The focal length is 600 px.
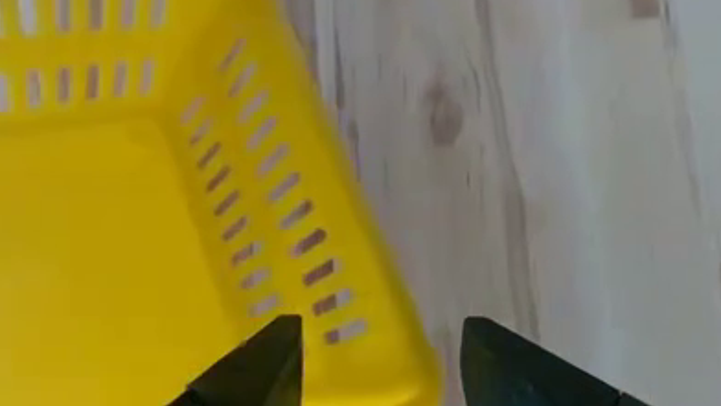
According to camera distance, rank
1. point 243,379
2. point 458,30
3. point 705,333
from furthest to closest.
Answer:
point 458,30 → point 705,333 → point 243,379

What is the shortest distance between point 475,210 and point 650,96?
102 mm

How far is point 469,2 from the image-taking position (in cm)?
33.0

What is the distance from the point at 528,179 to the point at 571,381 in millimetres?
237

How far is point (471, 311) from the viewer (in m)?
0.297

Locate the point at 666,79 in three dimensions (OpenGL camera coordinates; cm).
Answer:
(15.1, 6.1, -30.3)

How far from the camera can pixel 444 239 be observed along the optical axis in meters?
0.307

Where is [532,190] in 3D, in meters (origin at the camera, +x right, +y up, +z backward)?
(0.086, 0.006, -0.304)

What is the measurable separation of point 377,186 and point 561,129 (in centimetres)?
9.7

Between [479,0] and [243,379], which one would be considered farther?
[479,0]

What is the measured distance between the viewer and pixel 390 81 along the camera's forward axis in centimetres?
32.9

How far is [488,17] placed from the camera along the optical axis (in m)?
0.327

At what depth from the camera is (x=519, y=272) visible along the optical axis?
297 millimetres

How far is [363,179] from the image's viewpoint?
322mm

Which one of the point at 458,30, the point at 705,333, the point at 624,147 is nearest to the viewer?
the point at 705,333

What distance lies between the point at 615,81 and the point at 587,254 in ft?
0.292

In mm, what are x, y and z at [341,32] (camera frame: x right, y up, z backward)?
(-11, 95, -340)

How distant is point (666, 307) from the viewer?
0.923 feet

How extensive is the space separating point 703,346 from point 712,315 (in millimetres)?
15

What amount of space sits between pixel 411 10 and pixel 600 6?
9.8 cm

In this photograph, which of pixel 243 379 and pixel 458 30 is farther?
pixel 458 30

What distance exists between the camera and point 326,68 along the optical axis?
338 mm

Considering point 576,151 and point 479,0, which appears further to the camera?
point 479,0
